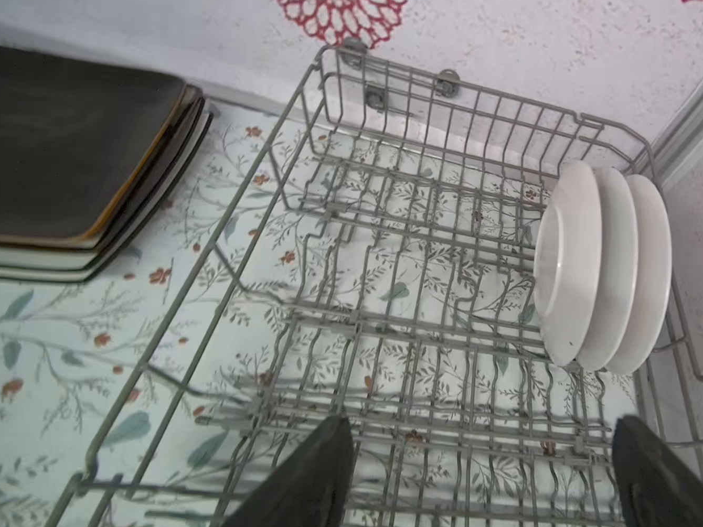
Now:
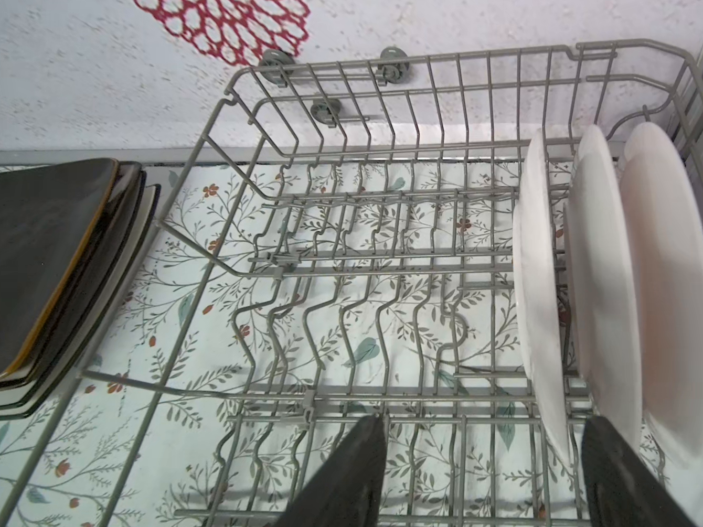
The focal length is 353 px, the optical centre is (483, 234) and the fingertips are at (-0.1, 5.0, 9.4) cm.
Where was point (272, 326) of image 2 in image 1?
[317, 258]
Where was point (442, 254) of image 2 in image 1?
[461, 233]
